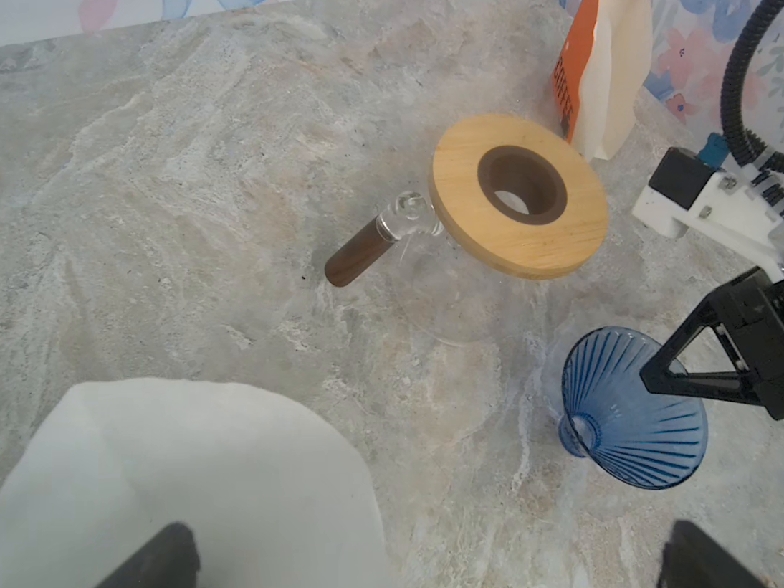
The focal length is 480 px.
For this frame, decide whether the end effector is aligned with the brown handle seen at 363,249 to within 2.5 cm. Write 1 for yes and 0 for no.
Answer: 0
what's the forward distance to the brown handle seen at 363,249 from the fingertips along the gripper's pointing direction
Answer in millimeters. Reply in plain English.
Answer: The approach depth from the fingertips to the brown handle seen at 363,249 is about 230 mm.
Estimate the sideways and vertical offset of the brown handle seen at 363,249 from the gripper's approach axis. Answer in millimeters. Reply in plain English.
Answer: To center the brown handle seen at 363,249 on the tool axis, the gripper moves 41 mm left and 44 mm down.
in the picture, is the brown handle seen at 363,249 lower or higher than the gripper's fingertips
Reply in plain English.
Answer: The brown handle seen at 363,249 is higher in the picture.
